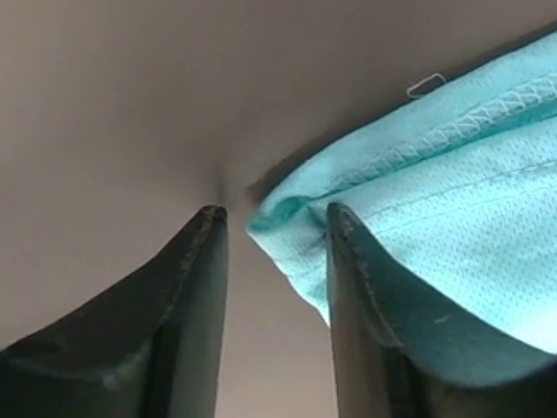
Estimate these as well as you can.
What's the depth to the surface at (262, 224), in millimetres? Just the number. 153
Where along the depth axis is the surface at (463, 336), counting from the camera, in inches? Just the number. 3.1
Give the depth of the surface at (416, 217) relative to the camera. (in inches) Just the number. 5.8
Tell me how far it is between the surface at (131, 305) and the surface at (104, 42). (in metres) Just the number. 0.060
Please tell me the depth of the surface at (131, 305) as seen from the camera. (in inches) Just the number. 3.6
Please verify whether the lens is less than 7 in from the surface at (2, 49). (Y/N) Y
